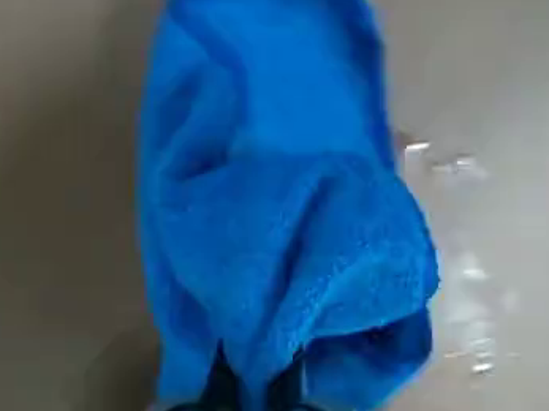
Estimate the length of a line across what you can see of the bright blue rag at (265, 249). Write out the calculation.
True size ≈ 7.1 cm
Opposite edges: (145, 263), (426, 231)
Apparent size = √((426 − 145)² + (263 − 231)²) = 283 px
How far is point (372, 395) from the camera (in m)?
0.16
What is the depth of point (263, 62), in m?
0.16
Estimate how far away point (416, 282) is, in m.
0.15
